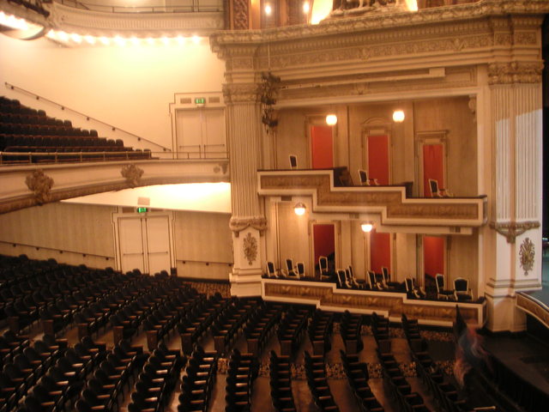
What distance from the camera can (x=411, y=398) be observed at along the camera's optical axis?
754 cm

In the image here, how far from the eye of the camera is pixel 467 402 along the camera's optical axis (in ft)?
26.5

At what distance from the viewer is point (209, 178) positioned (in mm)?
13398

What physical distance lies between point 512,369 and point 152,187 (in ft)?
33.0

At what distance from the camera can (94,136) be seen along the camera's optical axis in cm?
1388

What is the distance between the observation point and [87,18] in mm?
14172

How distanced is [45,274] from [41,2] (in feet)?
22.3

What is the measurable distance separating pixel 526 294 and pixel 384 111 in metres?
5.41

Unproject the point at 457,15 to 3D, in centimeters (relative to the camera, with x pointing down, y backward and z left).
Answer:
(-387, -1072, -372)

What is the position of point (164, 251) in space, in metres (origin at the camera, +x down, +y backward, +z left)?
(1.38, -16.17, 3.38)

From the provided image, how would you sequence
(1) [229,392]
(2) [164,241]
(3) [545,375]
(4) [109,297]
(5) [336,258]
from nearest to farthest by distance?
(1) [229,392]
(3) [545,375]
(4) [109,297]
(5) [336,258]
(2) [164,241]

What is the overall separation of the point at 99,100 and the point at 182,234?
459 cm

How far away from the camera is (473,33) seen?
10961 millimetres

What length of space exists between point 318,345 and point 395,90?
602cm

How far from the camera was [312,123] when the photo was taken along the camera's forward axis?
13.8 m

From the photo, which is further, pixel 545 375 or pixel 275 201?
pixel 275 201

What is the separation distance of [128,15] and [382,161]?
7.90 metres

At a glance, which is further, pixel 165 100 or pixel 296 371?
pixel 165 100

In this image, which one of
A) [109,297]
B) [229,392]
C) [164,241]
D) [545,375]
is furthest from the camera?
[164,241]

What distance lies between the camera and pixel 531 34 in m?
10.6

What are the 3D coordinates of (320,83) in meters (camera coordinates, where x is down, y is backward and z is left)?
(-2.89, -12.48, -1.08)

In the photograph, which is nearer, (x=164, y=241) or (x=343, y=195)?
(x=343, y=195)

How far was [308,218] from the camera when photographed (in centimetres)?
1387
